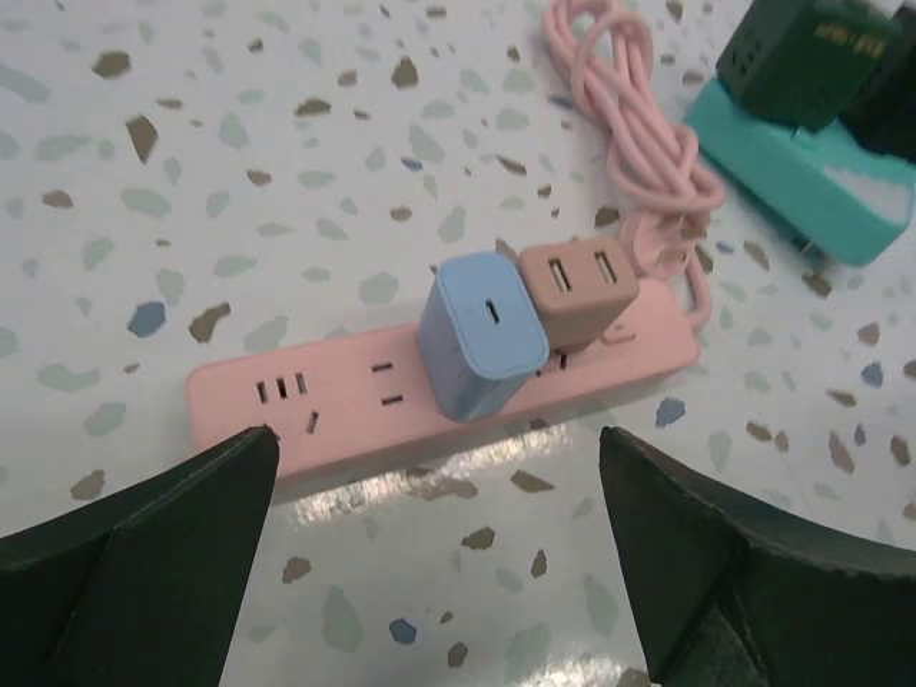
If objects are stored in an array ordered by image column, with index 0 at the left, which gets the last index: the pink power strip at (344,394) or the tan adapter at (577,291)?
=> the tan adapter
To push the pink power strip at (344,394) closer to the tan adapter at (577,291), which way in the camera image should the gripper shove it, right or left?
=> right
